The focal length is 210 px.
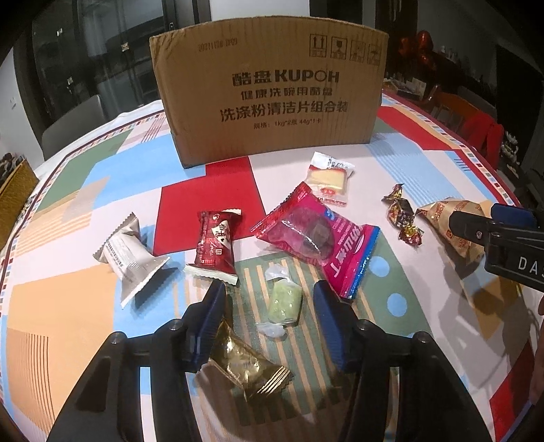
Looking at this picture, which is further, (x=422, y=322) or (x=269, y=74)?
(x=269, y=74)

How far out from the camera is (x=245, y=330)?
0.364ft

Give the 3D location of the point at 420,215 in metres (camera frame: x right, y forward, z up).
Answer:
(0.138, 0.162, 0.006)

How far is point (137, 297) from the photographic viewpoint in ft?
0.401

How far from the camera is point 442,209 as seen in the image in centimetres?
13.6

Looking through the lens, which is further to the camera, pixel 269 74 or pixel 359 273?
pixel 269 74

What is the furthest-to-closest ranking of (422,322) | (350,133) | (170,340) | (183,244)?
(350,133), (183,244), (422,322), (170,340)

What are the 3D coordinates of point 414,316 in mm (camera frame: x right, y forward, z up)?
(96, 107, -62)

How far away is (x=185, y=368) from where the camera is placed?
0.055 meters

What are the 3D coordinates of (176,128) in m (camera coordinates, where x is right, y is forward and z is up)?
(-0.090, 0.173, 0.090)

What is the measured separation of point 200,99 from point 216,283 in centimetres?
15.4

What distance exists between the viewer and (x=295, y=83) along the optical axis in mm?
166

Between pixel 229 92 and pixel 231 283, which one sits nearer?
pixel 231 283

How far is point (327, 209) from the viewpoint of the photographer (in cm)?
12.9

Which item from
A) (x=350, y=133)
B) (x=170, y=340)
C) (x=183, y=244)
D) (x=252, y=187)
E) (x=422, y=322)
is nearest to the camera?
(x=170, y=340)

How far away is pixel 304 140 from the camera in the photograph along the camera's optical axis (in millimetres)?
220

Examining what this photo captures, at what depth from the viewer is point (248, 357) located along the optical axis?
9.4cm

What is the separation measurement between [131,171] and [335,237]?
260 millimetres

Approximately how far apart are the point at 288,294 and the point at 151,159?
0.813 feet

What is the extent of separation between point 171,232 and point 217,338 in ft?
0.317

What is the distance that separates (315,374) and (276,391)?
0.023m

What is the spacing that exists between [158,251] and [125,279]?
0.041 meters

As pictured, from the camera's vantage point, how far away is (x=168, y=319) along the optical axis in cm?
11.3
